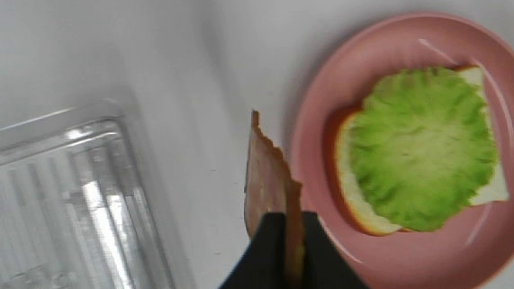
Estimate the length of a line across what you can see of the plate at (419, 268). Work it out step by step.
Actual size ≈ 20.4 cm
Edges: (342, 46), (510, 257)
Apparent size = √((510 − 342)² + (257 − 46)²) = 270 px
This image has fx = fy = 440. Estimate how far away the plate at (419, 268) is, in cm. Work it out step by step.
Depth = focal length × actual size / apparent size = 440 × 20.4 / 270 = 33.2 cm
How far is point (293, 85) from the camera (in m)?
0.324
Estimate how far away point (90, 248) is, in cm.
28.5
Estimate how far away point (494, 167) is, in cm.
33.5
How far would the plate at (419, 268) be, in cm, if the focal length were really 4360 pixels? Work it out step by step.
Depth = focal length × actual size / apparent size = 4360 × 20.4 / 270 = 329.4 cm
